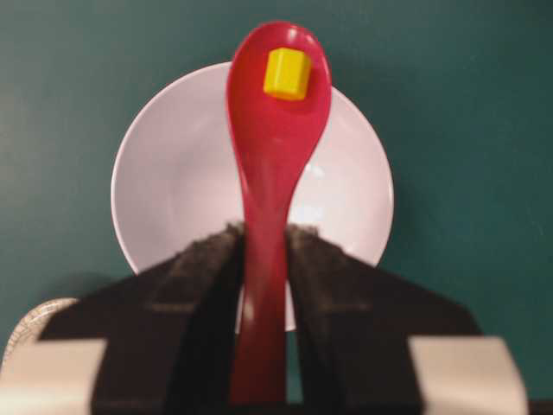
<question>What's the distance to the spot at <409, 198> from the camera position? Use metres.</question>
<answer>About 0.389 m from the camera.</answer>
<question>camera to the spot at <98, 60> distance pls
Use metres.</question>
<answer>The spot at <98, 60> sits about 0.386 m away.</answer>
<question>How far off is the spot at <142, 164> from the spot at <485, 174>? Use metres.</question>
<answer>Roughly 0.239 m.</answer>
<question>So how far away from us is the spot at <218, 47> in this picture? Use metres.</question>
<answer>About 0.398 m.</answer>
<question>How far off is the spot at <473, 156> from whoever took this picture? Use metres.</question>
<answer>Roughly 0.402 m from the viewpoint.</answer>
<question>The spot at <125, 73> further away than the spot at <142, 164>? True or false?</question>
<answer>true</answer>
